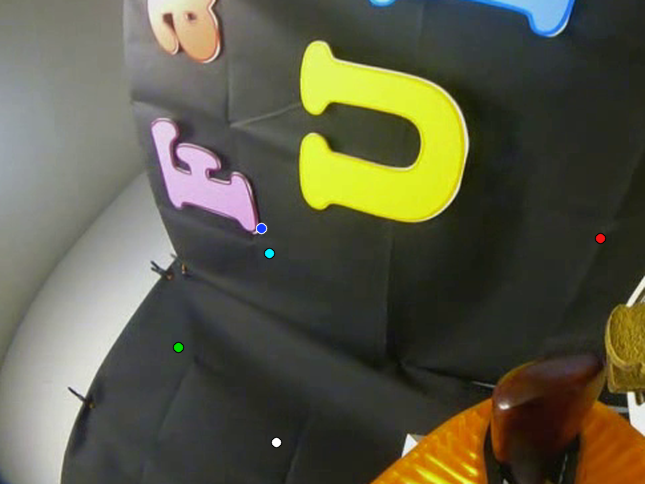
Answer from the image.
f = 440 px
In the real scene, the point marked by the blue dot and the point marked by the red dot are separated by sixty-nine centimetres, point to point.
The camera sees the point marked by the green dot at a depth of one hundred thirty-four centimetres.
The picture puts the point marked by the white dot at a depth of one hundred nineteen centimetres.
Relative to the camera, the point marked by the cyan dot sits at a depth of ninety-nine centimetres.
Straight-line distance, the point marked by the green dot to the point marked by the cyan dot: sixty-three centimetres.
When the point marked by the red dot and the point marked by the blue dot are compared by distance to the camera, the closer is the point marked by the red dot.
